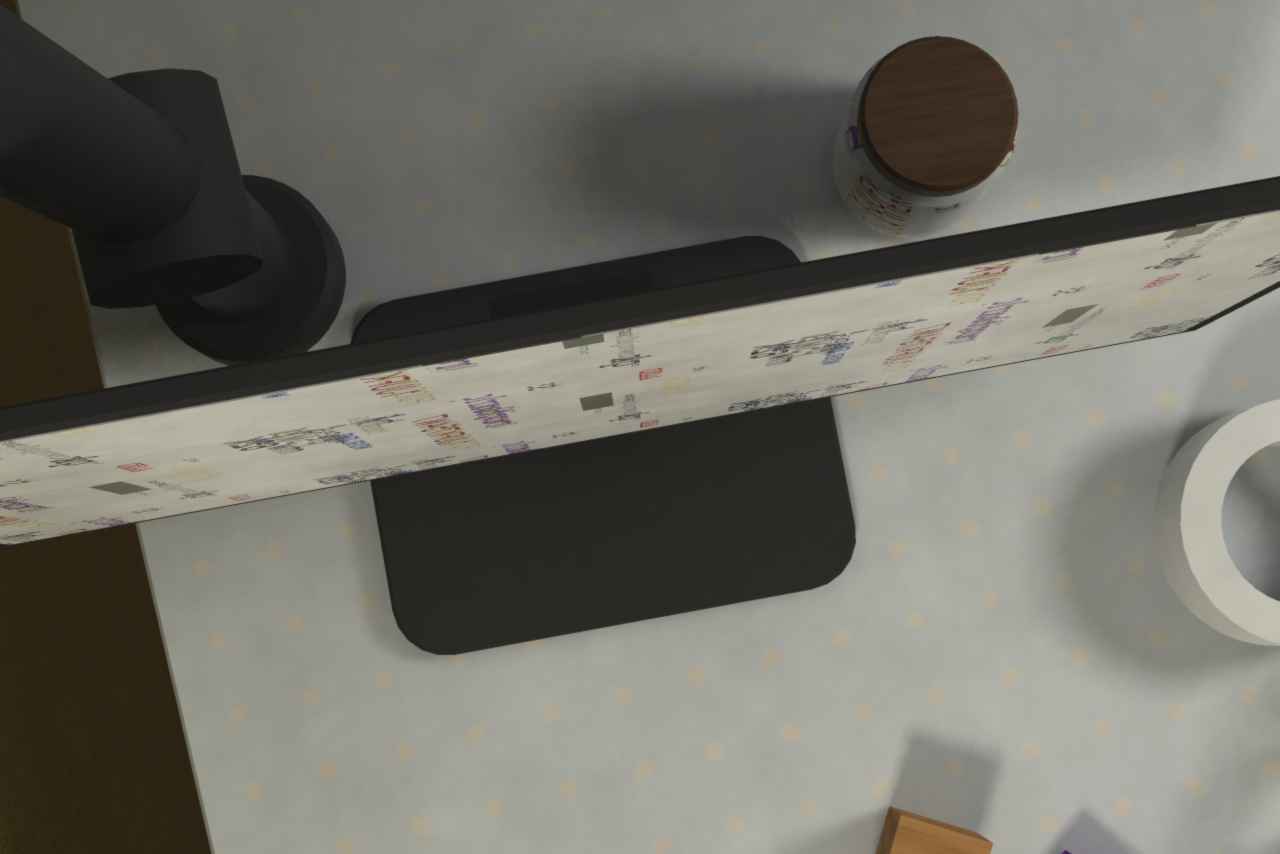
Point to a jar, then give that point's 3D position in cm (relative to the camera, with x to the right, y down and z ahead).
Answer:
[925, 137], at (12.3, -12.4, 85.2)

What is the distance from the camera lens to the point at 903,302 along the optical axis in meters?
0.595

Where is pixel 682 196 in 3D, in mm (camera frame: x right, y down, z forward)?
(20, -111, 952)

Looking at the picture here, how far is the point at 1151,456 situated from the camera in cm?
93.9

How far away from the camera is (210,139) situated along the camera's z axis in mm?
735

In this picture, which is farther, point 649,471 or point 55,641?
point 55,641

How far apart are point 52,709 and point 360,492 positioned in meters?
0.298

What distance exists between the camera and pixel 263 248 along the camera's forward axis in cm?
83.8

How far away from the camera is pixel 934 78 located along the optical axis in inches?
33.63

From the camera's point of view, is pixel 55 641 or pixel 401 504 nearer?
pixel 401 504

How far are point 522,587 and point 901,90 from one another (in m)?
0.285

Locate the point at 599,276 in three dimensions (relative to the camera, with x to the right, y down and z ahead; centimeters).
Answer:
(-1.9, -7.1, 93.8)

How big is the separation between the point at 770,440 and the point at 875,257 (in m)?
0.395

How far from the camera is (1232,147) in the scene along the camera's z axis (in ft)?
3.127

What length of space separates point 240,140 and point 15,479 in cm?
36.0

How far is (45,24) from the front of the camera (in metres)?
0.960

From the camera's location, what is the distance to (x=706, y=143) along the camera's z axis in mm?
954

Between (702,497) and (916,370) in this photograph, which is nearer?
(916,370)
